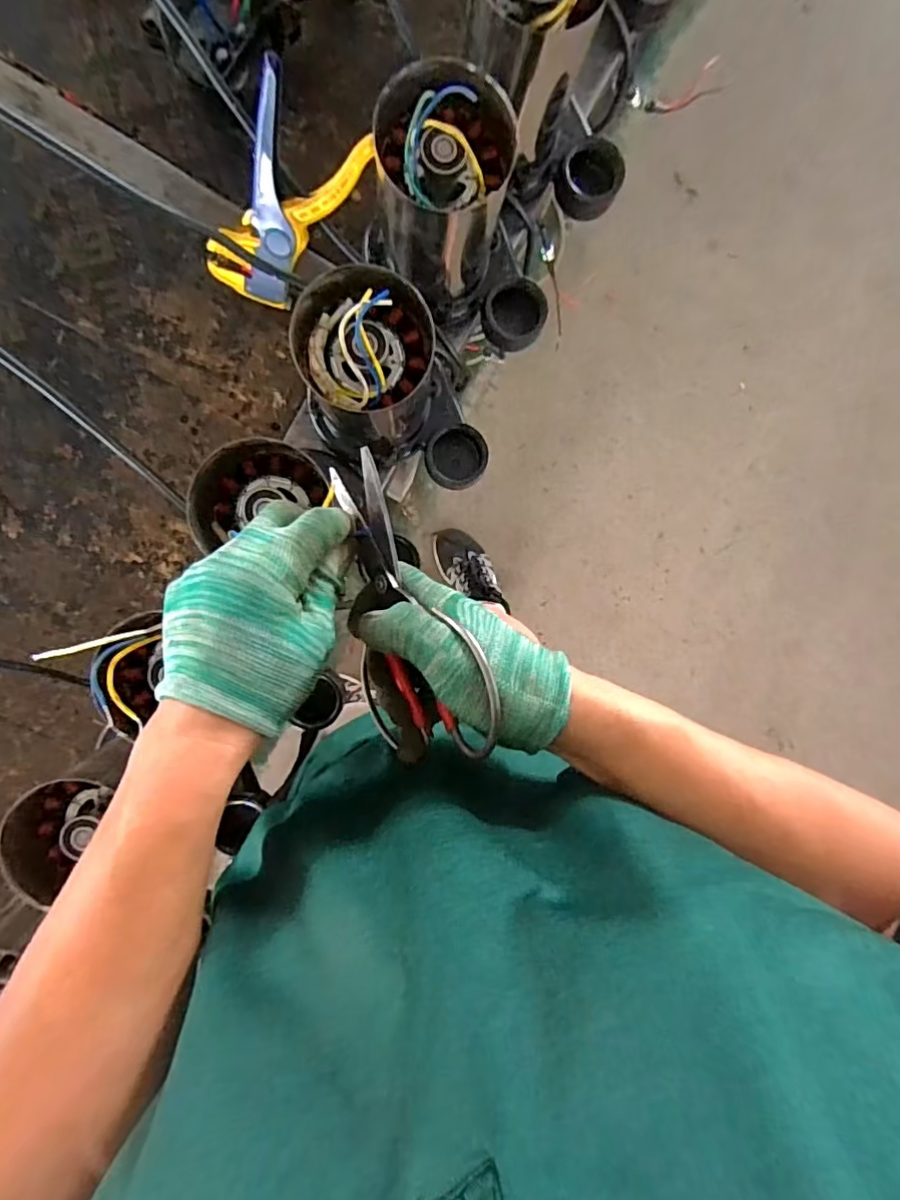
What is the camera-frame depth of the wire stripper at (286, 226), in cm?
46.2
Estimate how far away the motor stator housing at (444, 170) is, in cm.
44.5
